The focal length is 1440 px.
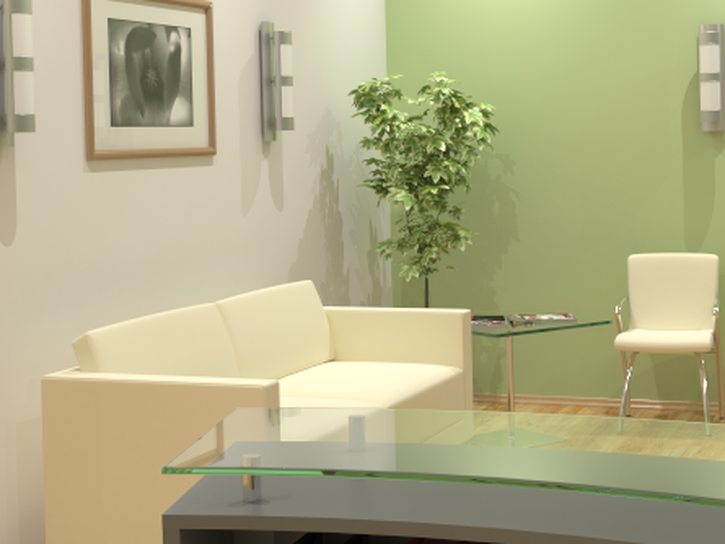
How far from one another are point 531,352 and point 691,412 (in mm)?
972

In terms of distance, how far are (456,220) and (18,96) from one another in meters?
3.74

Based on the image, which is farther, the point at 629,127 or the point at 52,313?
the point at 629,127

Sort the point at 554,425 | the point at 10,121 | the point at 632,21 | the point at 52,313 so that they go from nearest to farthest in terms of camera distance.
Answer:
1. the point at 554,425
2. the point at 10,121
3. the point at 52,313
4. the point at 632,21

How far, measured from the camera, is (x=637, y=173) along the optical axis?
26.0 feet

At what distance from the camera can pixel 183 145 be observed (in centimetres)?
635

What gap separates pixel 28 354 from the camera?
17.7 ft

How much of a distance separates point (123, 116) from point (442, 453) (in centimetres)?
428

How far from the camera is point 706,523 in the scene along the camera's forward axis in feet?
5.61

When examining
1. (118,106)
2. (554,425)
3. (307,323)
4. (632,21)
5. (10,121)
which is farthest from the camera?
(632,21)

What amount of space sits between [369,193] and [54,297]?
3.02 m

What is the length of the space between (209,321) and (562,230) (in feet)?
9.41

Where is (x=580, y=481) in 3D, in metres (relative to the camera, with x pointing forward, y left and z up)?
(1.69, -0.25, -0.24)

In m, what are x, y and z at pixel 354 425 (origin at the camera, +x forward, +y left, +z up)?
(2.06, 0.01, -0.22)

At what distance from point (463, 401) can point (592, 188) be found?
1970 mm

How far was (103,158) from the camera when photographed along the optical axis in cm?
576

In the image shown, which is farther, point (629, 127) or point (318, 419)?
point (629, 127)

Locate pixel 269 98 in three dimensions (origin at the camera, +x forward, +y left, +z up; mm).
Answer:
(7021, 450, 844)

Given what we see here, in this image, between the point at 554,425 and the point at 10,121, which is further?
the point at 10,121

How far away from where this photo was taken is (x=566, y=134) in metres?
8.08

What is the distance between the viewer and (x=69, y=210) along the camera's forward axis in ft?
18.4

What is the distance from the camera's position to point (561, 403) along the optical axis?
823 cm

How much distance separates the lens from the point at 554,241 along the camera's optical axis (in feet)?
26.8
